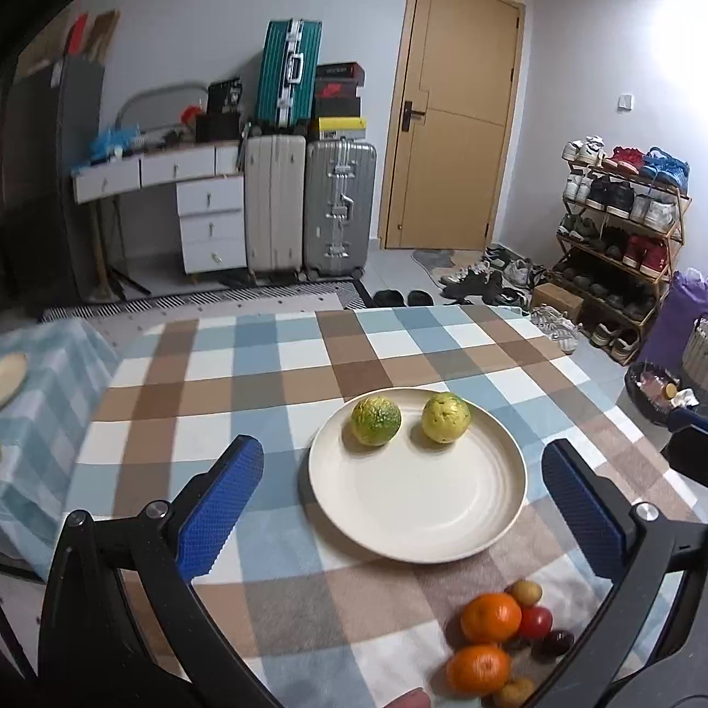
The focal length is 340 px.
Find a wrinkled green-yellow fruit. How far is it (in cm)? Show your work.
Pixel: (445, 419)
Endpoints: (431, 439), (459, 397)
Size in the image = √((459 - 431)² + (439 - 397)²) = 50 px
Physical size ≈ 5.0 cm
Depth = focal length × physical size / size in the image = 340 × 5.0 / 50 = 34.0 cm
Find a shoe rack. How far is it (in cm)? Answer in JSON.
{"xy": [675, 239], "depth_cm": 112.2}
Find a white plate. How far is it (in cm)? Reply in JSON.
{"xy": [415, 500], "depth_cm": 27.5}
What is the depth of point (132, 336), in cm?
113.7
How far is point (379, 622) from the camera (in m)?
0.178
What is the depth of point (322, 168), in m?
1.445
